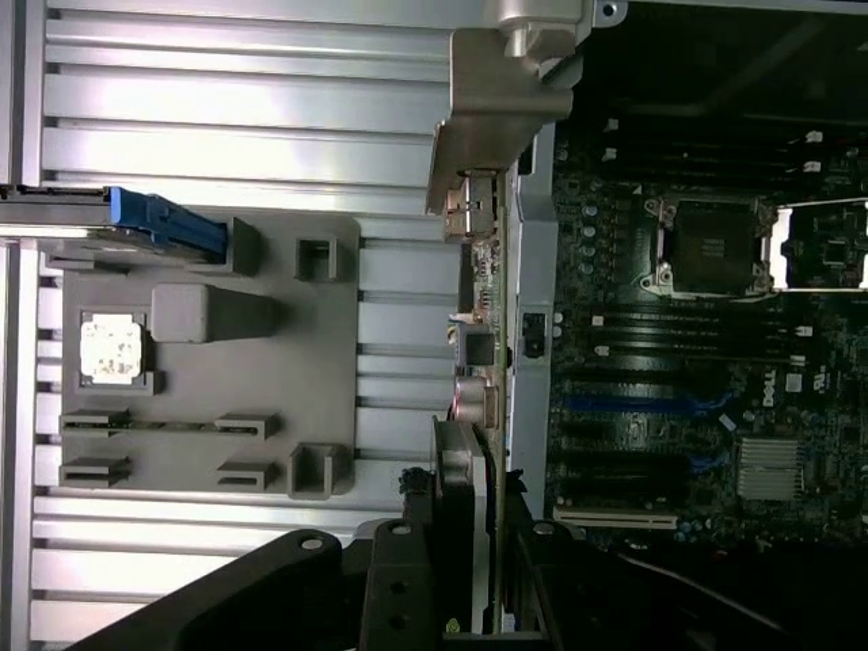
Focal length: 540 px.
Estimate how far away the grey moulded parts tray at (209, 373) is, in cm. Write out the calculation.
Physical size: about 21.4 cm
Edges: (64, 351), (354, 355)
Size in pixels = sqrt((354 - 64)^2 + (355 - 351)^2) = 290 px
Distance = focal length * physical size / size in pixels = 540 * 21.4 / 290 = 39.8 cm
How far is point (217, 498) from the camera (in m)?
0.407
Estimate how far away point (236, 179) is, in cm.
39.9
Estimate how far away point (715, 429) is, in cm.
38.8
